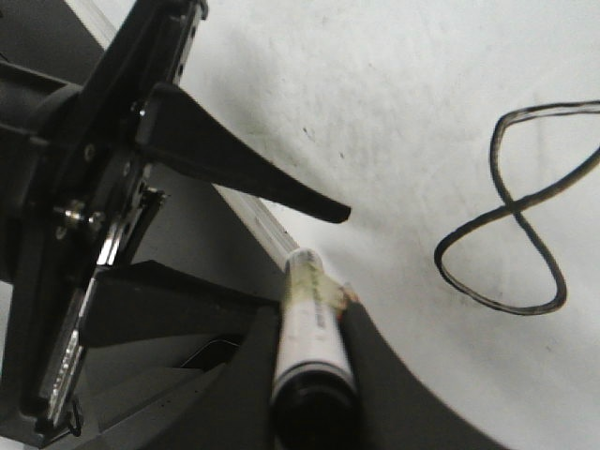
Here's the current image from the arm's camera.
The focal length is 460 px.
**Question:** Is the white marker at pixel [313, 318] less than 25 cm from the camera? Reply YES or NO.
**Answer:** YES

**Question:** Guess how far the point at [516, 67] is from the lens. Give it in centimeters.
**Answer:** About 16 cm

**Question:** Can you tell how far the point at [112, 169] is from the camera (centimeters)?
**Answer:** About 15 cm

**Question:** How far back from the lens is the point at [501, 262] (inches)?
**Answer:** About 7 in

